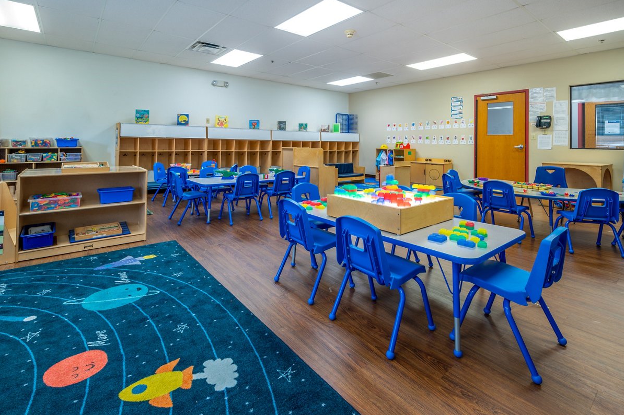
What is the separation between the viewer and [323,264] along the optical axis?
8.49 ft

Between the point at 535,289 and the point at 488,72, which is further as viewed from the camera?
the point at 488,72

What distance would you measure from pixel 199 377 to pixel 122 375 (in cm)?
42

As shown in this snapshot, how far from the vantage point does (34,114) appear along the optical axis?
250 inches

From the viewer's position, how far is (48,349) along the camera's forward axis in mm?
2011

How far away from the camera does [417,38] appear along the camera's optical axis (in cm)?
550

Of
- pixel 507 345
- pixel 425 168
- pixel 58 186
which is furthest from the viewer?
pixel 425 168

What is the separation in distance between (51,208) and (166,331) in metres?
2.50

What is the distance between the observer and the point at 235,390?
166 cm

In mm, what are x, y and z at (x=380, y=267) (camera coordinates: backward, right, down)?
(-1961, 403, 353)

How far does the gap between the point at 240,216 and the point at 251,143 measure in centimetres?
371

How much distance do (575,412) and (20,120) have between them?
27.7 ft

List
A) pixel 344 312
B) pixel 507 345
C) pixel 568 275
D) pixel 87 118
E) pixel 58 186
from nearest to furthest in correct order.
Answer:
pixel 507 345, pixel 344 312, pixel 568 275, pixel 58 186, pixel 87 118

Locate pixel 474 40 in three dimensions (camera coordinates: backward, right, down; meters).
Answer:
(-5.55, 2.70, -2.78)

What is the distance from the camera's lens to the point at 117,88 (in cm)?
715

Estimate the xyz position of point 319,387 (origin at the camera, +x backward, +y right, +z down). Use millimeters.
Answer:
(-1683, 37, 910)

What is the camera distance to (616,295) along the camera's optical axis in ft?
8.83

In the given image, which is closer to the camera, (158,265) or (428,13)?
(158,265)

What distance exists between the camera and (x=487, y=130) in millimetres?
7723

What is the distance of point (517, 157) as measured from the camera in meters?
7.27

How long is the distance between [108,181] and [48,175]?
0.75 metres

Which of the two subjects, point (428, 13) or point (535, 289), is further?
point (428, 13)

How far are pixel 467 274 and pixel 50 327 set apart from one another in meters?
2.72
